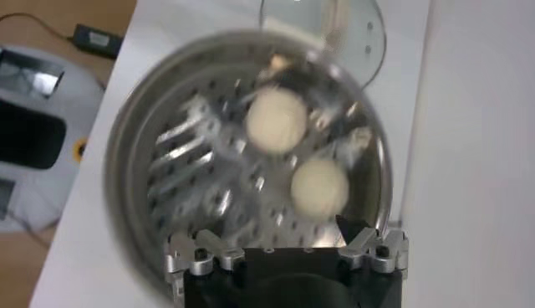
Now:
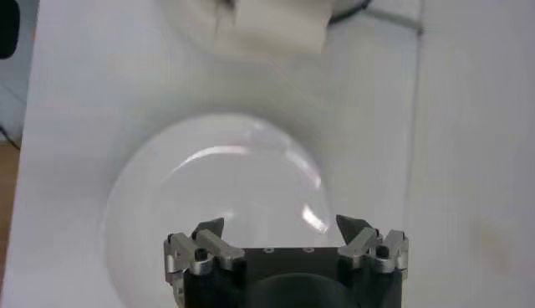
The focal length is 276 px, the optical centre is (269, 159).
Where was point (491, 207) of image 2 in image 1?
out of view
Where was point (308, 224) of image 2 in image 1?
out of view
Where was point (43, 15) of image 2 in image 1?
[63, 225]
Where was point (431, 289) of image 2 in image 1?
out of view
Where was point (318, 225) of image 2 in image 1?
out of view
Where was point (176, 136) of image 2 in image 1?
out of view
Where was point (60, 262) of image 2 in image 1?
out of view
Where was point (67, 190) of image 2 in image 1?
out of view
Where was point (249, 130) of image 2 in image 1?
out of view
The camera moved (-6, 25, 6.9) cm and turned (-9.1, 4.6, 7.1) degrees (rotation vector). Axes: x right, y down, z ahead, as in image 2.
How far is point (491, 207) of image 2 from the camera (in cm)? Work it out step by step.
Same point in image 1: out of view, so can't triangulate
Depth ≈ 38.9 cm
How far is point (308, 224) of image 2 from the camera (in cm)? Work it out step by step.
Same point in image 1: out of view, so can't triangulate
Depth ≈ 43.0 cm
